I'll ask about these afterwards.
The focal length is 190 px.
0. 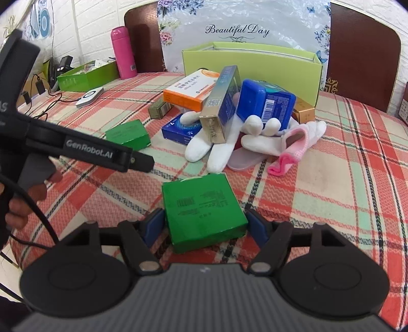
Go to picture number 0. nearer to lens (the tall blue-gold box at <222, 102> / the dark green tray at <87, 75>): The tall blue-gold box
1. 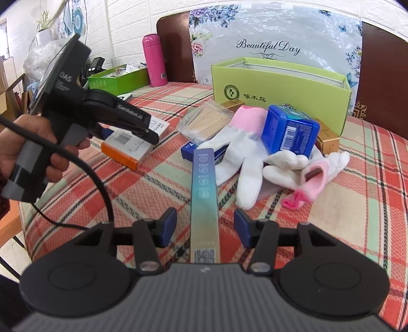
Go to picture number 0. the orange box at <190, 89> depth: 27 cm
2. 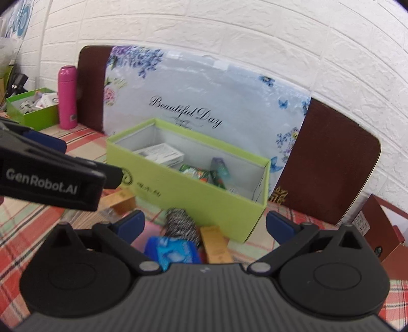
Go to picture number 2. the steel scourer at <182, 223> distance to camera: 26 cm
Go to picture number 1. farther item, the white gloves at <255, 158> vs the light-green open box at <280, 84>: The light-green open box
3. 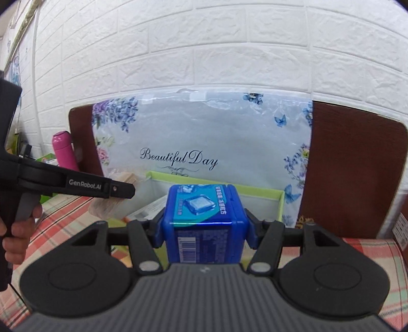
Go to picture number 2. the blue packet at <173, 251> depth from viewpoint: 18 cm
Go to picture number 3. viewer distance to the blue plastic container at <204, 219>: 11 cm
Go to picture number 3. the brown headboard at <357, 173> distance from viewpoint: 24 cm
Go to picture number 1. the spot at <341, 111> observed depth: 25 cm
